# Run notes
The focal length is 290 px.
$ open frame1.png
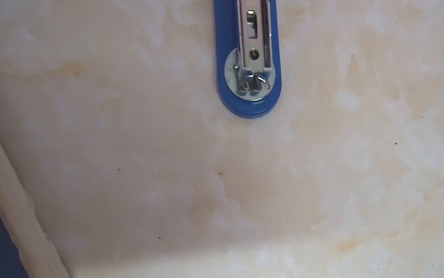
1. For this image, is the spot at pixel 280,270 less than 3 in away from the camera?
no
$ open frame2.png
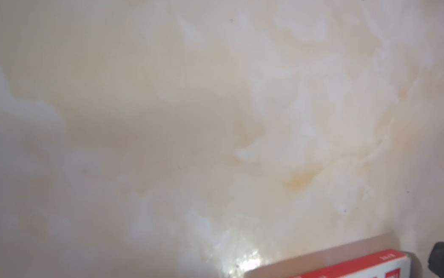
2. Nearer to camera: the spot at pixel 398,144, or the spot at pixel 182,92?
spot at pixel 182,92
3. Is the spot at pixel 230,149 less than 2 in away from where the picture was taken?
no
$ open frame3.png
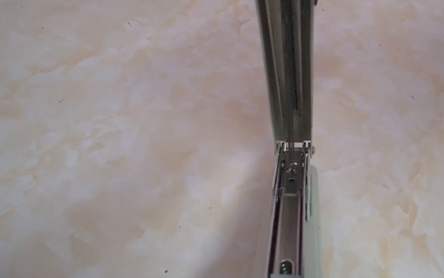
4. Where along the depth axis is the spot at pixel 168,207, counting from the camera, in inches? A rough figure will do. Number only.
7
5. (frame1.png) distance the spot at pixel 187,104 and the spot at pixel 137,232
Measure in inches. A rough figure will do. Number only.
3
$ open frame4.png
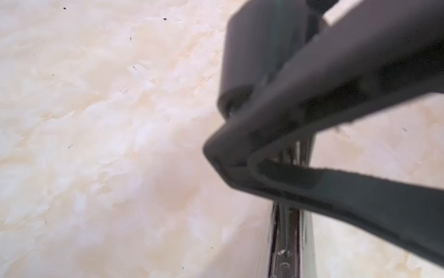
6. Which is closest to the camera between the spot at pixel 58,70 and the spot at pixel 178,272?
spot at pixel 178,272
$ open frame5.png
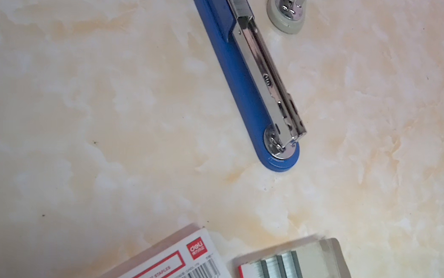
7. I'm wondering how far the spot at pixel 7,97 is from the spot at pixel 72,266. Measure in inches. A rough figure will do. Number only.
4
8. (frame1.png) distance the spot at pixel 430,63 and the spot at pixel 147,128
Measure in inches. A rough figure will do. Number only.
7
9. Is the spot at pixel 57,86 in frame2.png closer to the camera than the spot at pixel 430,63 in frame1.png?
yes
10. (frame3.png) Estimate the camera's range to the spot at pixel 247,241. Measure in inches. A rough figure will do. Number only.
7
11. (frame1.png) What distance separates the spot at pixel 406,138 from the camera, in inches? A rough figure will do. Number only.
7
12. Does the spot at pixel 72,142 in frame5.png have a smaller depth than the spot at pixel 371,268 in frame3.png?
no
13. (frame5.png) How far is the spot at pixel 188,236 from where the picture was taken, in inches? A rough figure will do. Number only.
7
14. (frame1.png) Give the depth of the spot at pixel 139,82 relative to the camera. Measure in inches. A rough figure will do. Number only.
7
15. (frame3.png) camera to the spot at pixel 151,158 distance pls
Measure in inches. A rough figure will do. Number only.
8
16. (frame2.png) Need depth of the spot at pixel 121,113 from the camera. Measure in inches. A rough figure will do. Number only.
3
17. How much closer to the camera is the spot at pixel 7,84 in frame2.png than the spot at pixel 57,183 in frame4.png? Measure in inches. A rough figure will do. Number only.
6
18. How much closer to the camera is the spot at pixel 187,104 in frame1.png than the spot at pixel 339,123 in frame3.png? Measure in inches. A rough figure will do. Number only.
2
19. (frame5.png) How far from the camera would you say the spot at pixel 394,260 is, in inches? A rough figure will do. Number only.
9
